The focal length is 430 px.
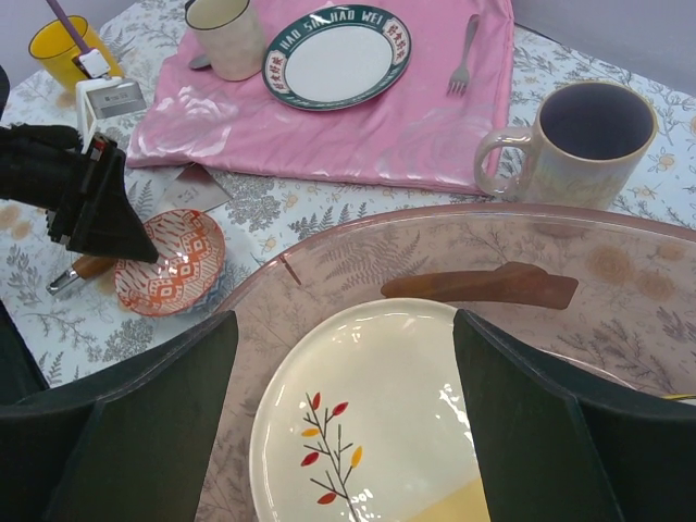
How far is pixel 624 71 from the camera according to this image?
0.493 m

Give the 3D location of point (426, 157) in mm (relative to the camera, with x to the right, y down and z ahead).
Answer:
(86, -118, 466)

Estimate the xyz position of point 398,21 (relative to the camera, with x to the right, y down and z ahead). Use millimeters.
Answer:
(67, -326, 565)

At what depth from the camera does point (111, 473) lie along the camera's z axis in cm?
7.1

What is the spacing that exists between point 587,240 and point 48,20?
880mm

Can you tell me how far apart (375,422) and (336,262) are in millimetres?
115

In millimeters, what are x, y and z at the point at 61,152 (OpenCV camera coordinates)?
(-243, -96, 357)

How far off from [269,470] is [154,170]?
0.420m

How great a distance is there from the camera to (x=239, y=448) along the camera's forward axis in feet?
1.252

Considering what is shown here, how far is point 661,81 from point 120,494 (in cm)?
62.0

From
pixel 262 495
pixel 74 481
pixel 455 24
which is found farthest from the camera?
pixel 455 24

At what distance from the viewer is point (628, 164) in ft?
1.044

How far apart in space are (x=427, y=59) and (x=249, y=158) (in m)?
0.262

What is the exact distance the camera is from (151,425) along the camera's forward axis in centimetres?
8.6

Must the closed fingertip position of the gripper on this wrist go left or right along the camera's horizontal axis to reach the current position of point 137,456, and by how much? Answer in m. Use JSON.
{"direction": "left", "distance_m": 0.039}

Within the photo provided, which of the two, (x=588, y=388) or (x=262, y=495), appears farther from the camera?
(x=262, y=495)

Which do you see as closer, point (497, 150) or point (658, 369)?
point (658, 369)

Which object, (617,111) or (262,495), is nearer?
(262,495)

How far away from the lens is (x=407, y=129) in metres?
0.497

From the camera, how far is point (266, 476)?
296 mm

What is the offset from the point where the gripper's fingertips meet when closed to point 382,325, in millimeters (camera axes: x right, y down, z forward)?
(27, 27, 178)

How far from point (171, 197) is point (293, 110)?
18.6 centimetres

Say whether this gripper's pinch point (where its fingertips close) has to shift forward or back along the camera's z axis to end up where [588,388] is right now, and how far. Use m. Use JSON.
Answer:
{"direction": "back", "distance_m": 0.070}

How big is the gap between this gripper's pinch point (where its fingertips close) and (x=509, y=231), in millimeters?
163

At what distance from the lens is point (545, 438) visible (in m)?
0.080

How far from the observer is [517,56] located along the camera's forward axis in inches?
20.99

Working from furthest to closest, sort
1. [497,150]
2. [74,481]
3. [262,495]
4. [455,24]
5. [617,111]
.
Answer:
[455,24] → [497,150] → [617,111] → [262,495] → [74,481]
